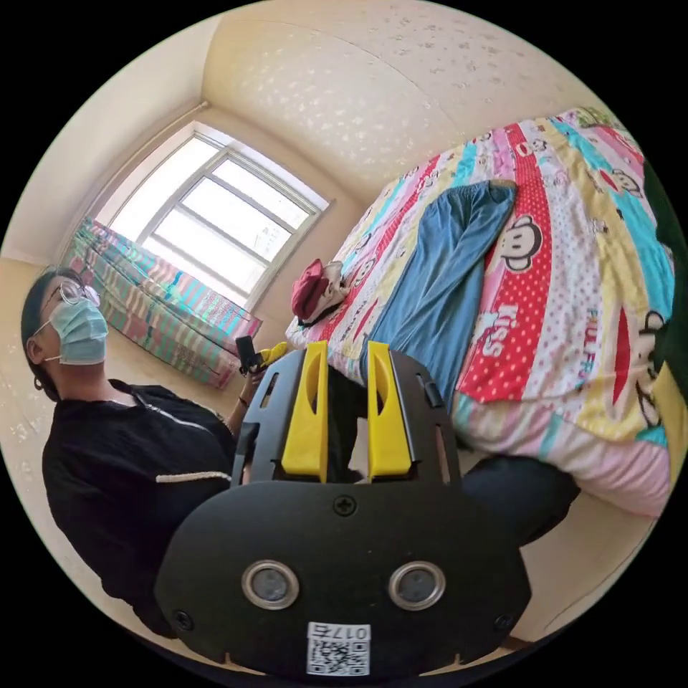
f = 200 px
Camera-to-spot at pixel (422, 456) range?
6 cm
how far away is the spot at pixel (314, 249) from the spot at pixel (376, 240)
111 cm
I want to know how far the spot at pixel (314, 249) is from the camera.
198 cm
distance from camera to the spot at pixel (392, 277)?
75 cm
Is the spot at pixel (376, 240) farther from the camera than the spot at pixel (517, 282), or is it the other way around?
the spot at pixel (376, 240)
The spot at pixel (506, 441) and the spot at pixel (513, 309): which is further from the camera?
the spot at pixel (513, 309)
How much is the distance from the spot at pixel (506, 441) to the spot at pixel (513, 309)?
25 cm
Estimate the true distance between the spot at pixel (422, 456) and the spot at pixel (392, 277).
78 cm
